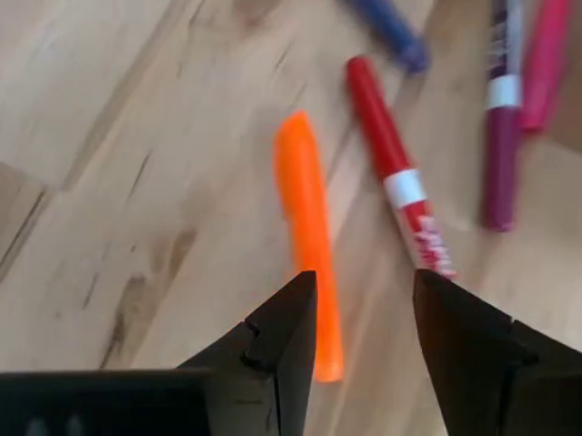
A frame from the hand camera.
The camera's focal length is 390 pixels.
Q: Point (439, 24) or point (90, 229): which one is farther away from the camera? Answer in a sentence.
A: That's point (439, 24).
Q: Can you tell how far point (81, 199) is from the camera? No need to be exact. Tell me briefly.
A: 14 cm or so.
Q: Is point (462, 262) less than 9.7 cm away from where the picture was taken? True or false?
A: false
Q: Which one is more distant from the lens: point (454, 369) or point (372, 251)? Tell me briefly.
A: Probably point (372, 251).
